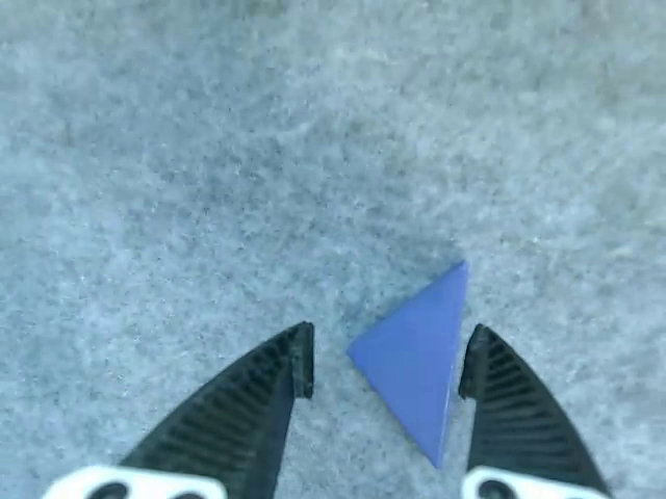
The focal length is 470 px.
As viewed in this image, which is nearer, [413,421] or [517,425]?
[517,425]

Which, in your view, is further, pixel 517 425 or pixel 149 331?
pixel 149 331

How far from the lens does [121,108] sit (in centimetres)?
16.6

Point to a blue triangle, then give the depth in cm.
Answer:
(415, 363), 14.8 cm

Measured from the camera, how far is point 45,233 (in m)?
0.178

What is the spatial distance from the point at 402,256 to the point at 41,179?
138mm

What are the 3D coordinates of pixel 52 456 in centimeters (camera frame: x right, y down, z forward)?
(-11.8, 8.4, 18.9)

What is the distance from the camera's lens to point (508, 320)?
0.482 feet

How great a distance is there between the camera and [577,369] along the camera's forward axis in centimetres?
14.4

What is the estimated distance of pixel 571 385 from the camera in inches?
5.69

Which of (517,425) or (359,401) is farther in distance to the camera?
(359,401)

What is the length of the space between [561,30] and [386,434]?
0.448 ft

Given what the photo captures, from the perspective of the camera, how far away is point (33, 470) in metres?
0.193

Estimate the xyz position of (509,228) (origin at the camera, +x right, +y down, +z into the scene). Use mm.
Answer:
(51, -7, 144)

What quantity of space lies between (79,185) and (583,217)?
172mm

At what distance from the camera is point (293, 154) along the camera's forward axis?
15.6cm

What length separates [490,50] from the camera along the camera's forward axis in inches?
5.57

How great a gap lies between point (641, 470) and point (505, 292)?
2.66 inches
